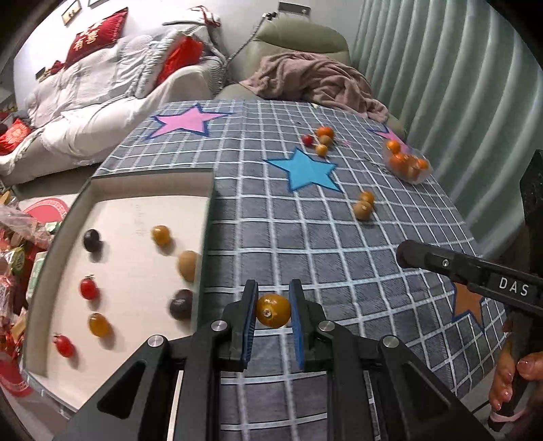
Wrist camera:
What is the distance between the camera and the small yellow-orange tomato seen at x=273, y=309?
102 mm
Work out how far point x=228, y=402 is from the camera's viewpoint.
122 mm
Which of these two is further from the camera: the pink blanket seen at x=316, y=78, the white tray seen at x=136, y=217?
The pink blanket
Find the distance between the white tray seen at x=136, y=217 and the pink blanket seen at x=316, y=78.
981 mm
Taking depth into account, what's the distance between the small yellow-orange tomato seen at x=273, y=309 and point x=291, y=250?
125 mm
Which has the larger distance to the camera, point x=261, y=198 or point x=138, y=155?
Point x=138, y=155
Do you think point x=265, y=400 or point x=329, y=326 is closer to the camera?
Point x=329, y=326
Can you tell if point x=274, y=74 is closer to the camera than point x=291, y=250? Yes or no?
No
